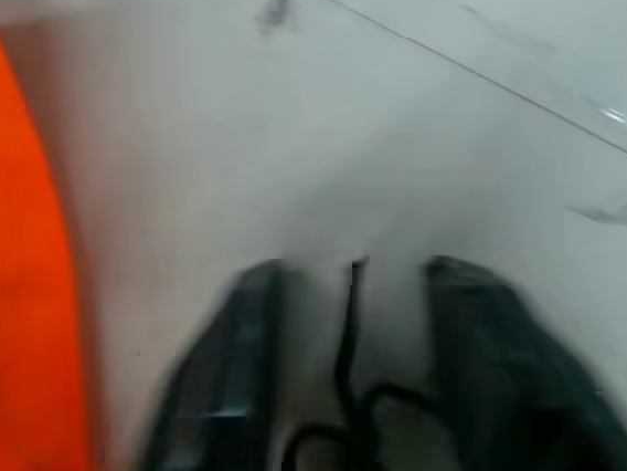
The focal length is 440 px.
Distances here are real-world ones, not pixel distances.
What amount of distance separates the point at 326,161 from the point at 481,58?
6.4cm

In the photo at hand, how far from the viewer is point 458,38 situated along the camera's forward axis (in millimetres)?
140

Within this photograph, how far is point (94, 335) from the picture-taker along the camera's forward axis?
0.095m

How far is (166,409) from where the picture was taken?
6.2 centimetres

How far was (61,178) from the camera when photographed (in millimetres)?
120

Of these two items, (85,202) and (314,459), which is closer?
(314,459)

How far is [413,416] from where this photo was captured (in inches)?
3.45

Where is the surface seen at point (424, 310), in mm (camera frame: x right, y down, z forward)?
(24, 16, 95)

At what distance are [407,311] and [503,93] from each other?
0.075 meters

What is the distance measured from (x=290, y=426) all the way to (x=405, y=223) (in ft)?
0.175

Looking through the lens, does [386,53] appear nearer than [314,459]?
No

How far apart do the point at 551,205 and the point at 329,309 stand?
62mm

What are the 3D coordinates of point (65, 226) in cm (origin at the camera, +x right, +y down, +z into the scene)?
(-6.4, -0.2, 11.1)

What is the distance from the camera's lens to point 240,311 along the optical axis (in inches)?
3.00

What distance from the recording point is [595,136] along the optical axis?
0.120 metres

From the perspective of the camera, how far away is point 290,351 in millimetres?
91

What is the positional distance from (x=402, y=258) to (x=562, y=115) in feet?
0.220

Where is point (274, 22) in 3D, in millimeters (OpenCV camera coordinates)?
(-13, -73, 147)

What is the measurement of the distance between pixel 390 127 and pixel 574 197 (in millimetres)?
51

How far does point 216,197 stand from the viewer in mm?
114

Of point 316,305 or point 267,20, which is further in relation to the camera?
point 267,20
